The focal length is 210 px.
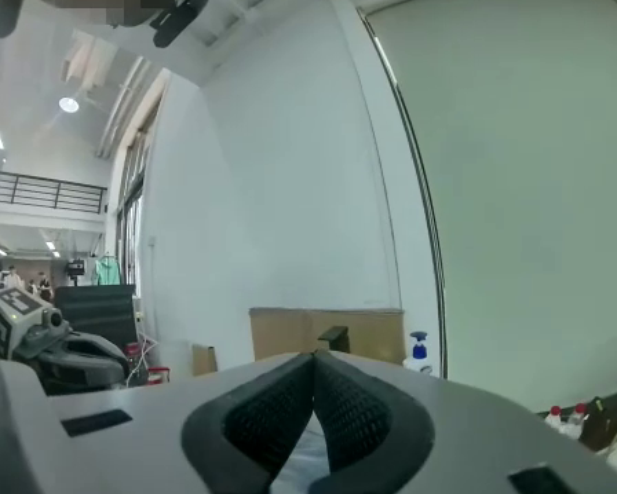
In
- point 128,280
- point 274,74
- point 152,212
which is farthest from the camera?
point 128,280

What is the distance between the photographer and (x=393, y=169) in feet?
1.852

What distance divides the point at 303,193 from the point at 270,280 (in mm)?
367

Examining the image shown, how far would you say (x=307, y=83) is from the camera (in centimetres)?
78.9

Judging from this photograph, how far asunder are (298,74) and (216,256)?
98.8 centimetres

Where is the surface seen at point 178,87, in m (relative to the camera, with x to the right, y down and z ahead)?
(-1.472, -1.785, 1.807)

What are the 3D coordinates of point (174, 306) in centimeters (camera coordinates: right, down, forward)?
(-99.4, 43.4, 137.7)

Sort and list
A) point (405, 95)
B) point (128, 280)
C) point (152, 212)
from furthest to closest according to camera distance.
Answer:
point (128, 280), point (152, 212), point (405, 95)

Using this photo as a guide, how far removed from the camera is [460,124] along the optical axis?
61.3 cm

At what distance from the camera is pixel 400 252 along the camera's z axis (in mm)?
545

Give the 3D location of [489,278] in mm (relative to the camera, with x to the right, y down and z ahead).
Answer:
(602, 105, 558)

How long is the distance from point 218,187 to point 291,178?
1.695ft

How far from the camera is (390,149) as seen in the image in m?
0.570

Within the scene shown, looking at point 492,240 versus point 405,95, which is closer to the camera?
point 492,240

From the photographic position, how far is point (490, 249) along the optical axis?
22.06 inches

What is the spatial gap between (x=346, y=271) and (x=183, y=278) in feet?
3.761

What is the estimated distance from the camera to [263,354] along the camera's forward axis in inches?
32.40

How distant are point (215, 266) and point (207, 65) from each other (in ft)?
5.057

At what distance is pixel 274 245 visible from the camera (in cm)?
83.2

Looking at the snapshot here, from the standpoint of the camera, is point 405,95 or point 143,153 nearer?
point 405,95

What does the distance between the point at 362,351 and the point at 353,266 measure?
262 millimetres

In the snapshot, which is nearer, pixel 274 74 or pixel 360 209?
pixel 360 209

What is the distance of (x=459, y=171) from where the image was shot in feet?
2.041
